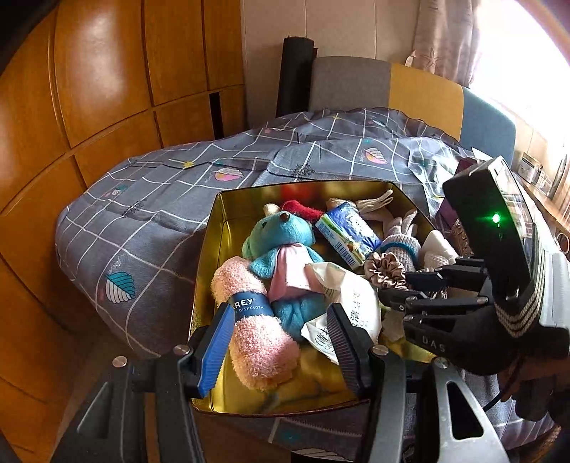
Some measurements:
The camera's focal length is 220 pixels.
Estimate how far from the lens the grey checked quilt near [160, 214] is.
1: 35.5 cm
2: 72.8 cm
1
Estimate how far from the lens the rolled pink dishcloth near [260, 331] is.
1: 30.2 cm
2: 16.0 cm
3: 8.4 cm
4: 4.5 cm
2
Estimate how far from the lens the open gold tin near [210, 249] is.
1: 38.0 cm
2: 15.9 cm
3: 24.6 cm
3
Estimate how far from the lens the headboard near [349, 86] is.
1: 147.2 cm
2: 40.9 cm
3: 77.6 cm
3
Estimate how far from the lens the blue plush mouse near [281, 242] is.
1: 22.5 cm
2: 32.5 cm
1
Estimate how far from the lens point [196, 390] is.
1: 3.9 cm
2: 6.0 cm
2
